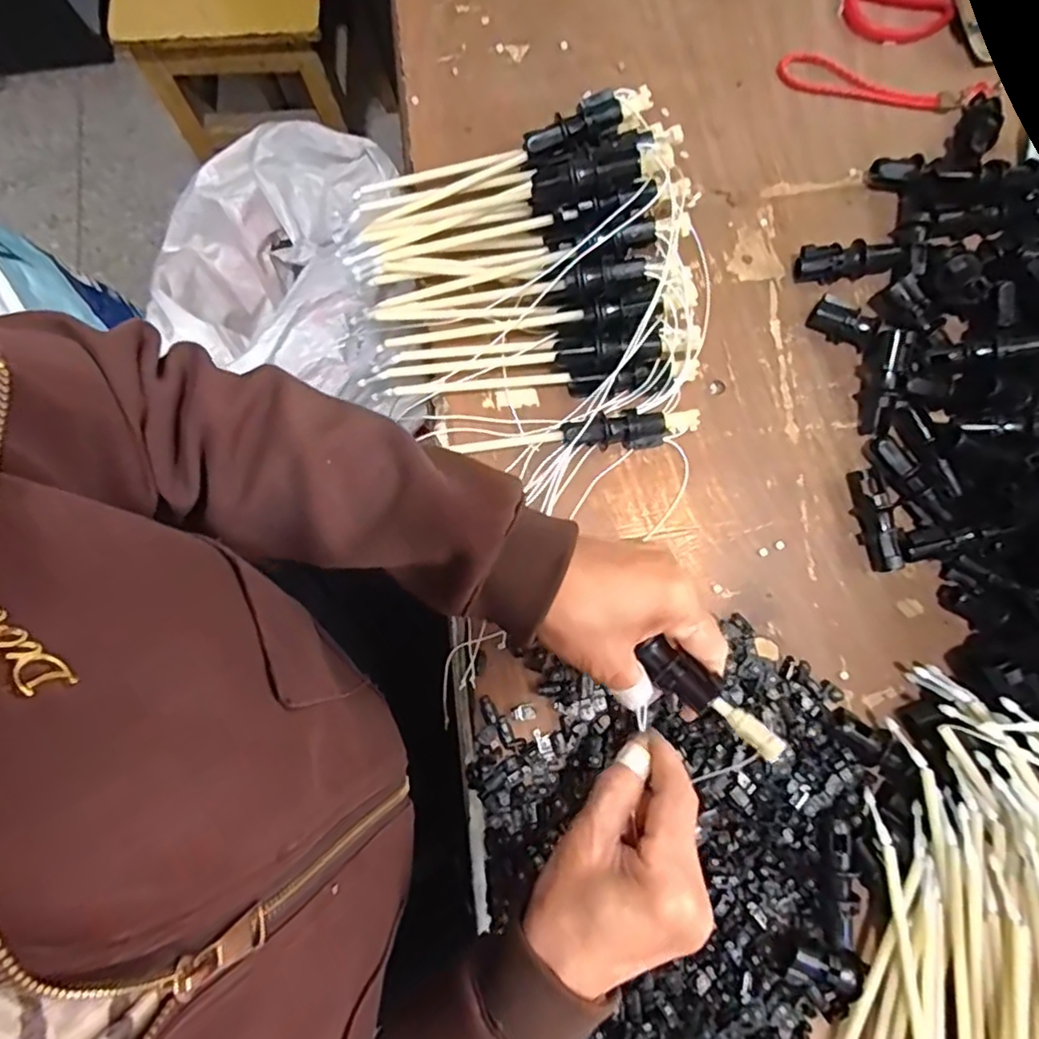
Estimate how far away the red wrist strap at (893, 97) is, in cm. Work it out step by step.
Opposite edges: (780, 59), (992, 96)
Physical size ≈ 15.7 cm
Size in the image = √((992 − 780)² + (96 − 59)²) = 215 px
Focal length ≈ 630 px
Depth = focal length × physical size ÷ size in the image = 630 × 15.7 ÷ 215 = 46.0 cm
